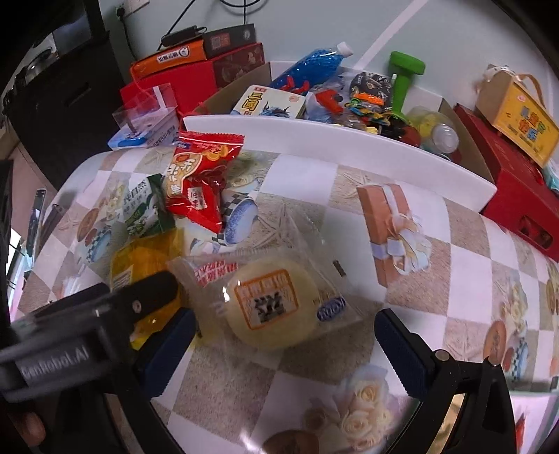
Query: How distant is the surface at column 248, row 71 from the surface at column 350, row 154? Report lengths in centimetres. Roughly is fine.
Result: The surface at column 248, row 71 lies at a distance from the surface at column 350, row 154 of about 34 centimetres.
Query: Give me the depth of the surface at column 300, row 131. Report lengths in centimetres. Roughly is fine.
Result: The distance between the lens and the surface at column 300, row 131 is 20 centimetres.
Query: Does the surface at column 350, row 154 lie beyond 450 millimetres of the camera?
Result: No.
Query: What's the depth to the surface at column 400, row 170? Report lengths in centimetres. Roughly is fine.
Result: Measured from the camera, the surface at column 400, row 170 is 19 centimetres away.
